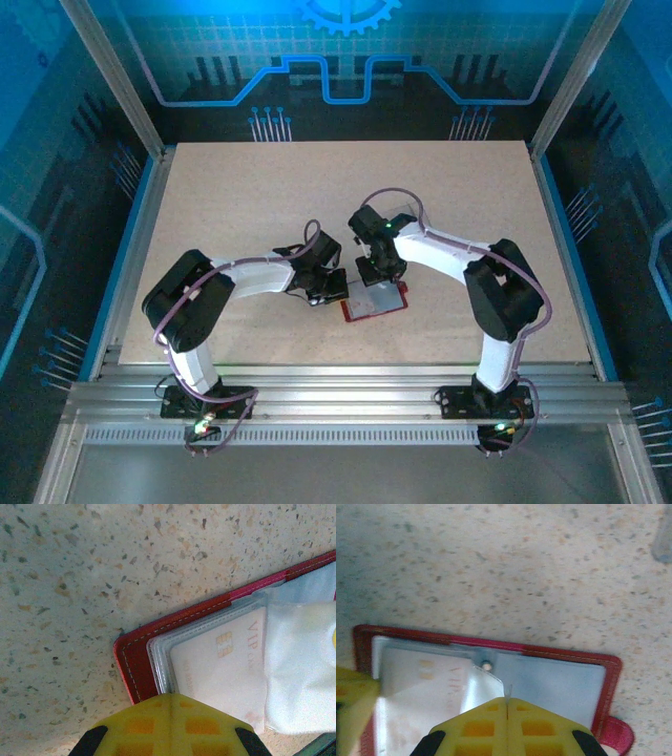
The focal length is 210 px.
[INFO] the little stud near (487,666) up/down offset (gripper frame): 0.2 cm up
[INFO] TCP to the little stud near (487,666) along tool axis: 3.0 cm
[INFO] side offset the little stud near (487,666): 1.1 cm left
